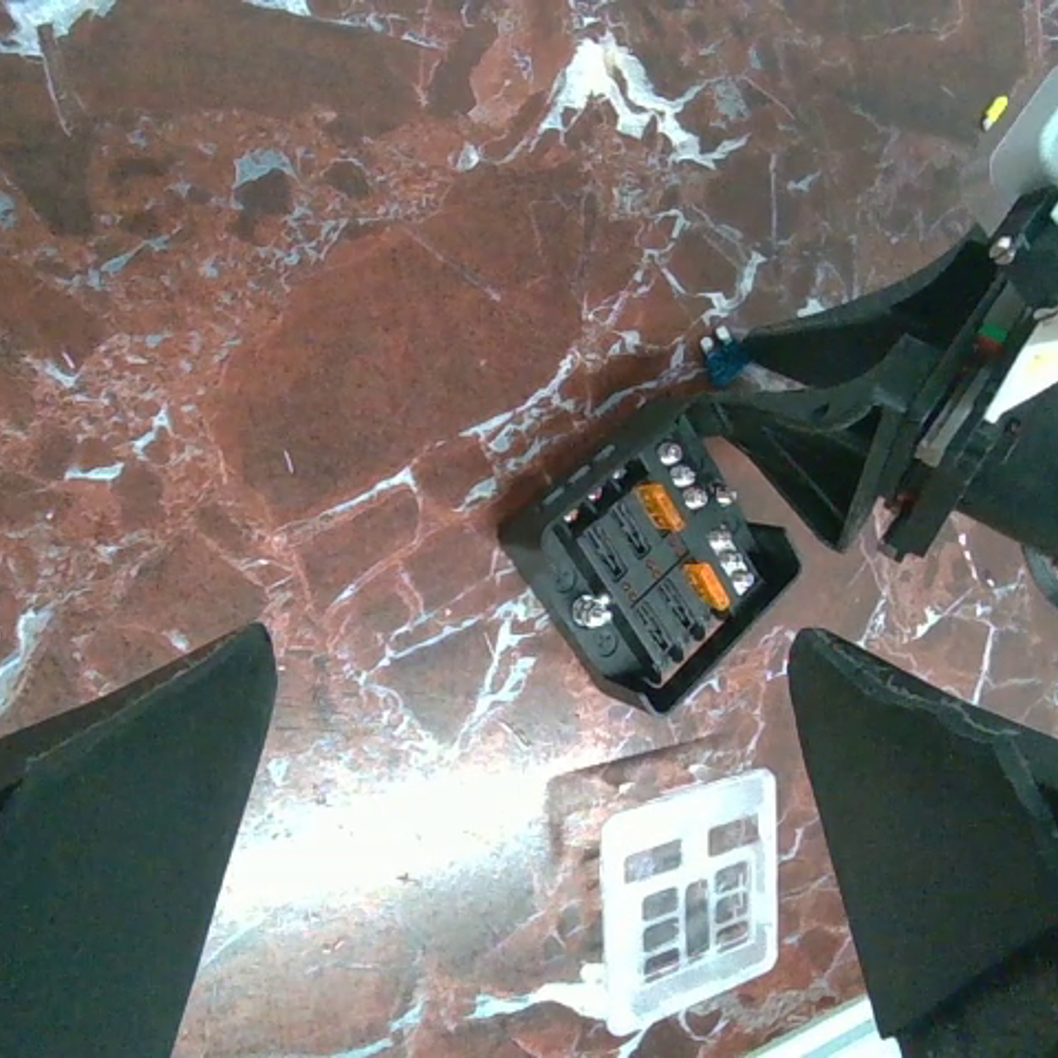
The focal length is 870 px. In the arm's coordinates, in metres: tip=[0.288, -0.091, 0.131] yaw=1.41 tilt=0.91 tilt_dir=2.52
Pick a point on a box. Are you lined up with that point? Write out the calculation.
Box: at (651, 565)
Where the gripper would land if lowered straight down: (293, 554)
Error right in the picture ≈ 0.119 m
Error up in the picture ≈ -0.008 m
Picture right, in the arm's axes = (cos(yaw), sin(yaw)) = (cos(1.41), sin(1.41)) = (0.160, 0.987)
Picture up, in the arm's axes = (-sin(yaw), cos(yaw)) = (-0.987, 0.160)
Move = error right * picture right + error up * picture up = 0.119 * (0.160, 0.987) + (-0.008) * (-0.987, 0.160) = (0.027, 0.116) m
New position = tip + move = (0.288, -0.091) + (0.027, 0.116) = (0.315, 0.025) m
Distance to move = sqrt(0.027^2 + 0.116^2) = 0.119 m
Lined up (within 0.02 m)? 0.119 >= 0.02, so no
